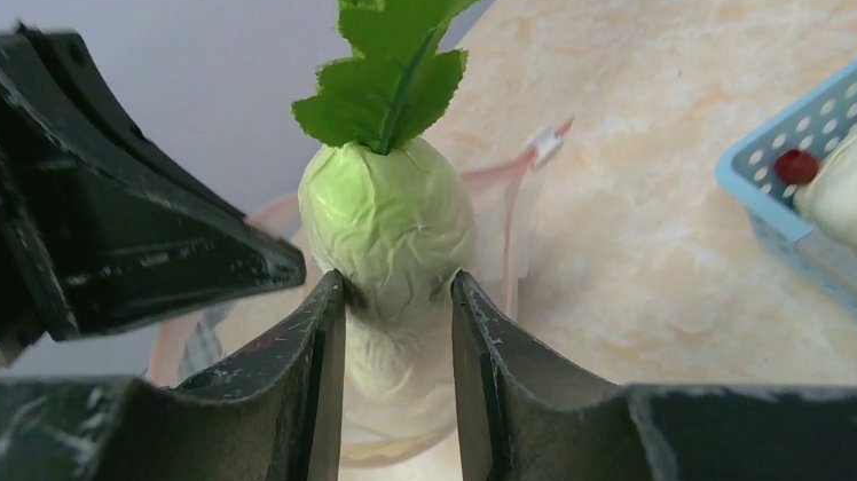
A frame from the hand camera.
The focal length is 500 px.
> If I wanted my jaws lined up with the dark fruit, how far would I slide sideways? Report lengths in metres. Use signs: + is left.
-0.216
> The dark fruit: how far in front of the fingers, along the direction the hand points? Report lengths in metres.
0.117
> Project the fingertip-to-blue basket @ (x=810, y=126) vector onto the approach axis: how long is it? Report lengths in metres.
0.136
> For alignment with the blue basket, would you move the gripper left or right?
right
